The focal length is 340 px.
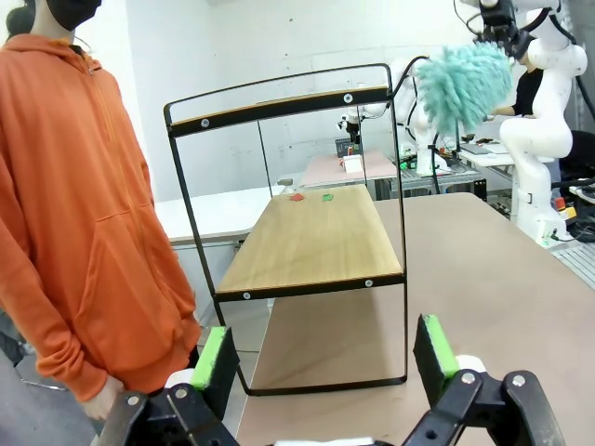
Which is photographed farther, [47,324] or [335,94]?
[47,324]

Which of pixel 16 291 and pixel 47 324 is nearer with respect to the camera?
pixel 16 291

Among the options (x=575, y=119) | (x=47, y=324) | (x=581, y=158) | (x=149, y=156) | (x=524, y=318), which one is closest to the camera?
(x=47, y=324)

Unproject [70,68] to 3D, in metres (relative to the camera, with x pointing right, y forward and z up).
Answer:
(-0.401, 0.448, 0.281)

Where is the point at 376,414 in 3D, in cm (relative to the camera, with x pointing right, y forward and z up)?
(9.0, 33.9, -21.4)

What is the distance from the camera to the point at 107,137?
0.529m

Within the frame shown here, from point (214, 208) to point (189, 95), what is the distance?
5.044 ft

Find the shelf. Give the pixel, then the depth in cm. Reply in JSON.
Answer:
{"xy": [307, 242], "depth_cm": 44.0}

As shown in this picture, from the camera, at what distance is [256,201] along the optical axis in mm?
1378

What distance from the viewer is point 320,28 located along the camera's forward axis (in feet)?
10.153

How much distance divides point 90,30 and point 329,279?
212.5cm

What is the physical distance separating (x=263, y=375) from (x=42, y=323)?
1.098 ft

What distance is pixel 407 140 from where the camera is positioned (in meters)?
2.527

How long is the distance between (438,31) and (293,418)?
149.98 inches

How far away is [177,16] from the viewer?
7.252 feet

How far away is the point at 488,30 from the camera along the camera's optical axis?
1.724 feet

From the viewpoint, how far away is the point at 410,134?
7.548ft

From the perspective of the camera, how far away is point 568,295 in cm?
44.4
